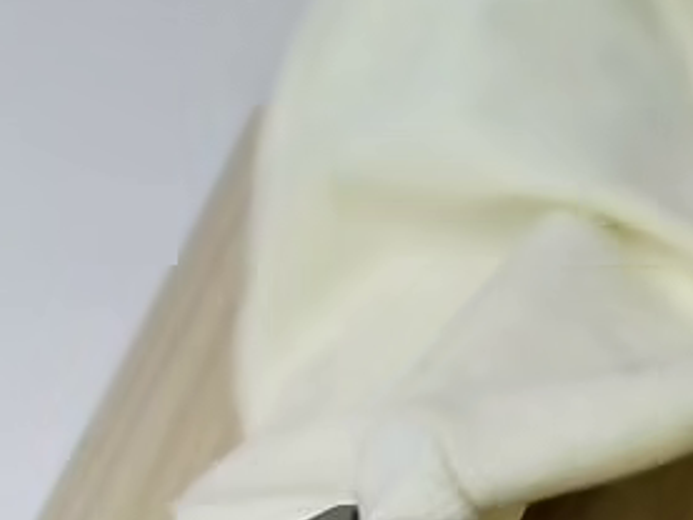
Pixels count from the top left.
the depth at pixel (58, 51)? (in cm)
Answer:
66.4 cm
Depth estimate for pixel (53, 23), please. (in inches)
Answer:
26.2 in
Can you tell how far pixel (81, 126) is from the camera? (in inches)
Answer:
26.0 in
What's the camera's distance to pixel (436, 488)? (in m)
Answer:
0.079 m
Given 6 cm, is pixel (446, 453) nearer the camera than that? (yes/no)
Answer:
no
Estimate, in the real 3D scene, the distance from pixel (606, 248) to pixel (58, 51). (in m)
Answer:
0.609 m
